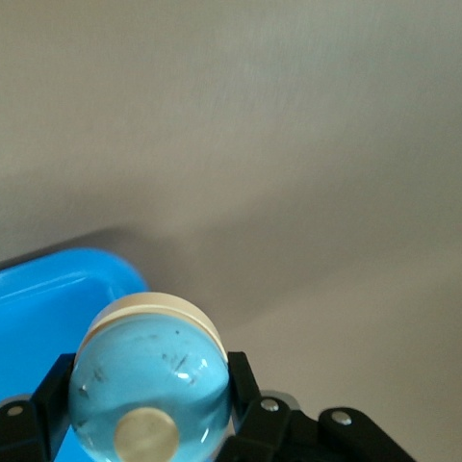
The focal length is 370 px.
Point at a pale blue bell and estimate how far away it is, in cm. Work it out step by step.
Position in the image: (150, 371)
Endpoints: (70, 376), (229, 376)
Apparent size = 229 - 70 = 159 px
Physical size: about 5.4 cm
Distance from the camera = focal length * physical size / apparent size = 370 * 5.4 / 159 = 12.6 cm
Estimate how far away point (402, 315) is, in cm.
25.4
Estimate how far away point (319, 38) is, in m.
0.211
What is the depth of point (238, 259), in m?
0.233
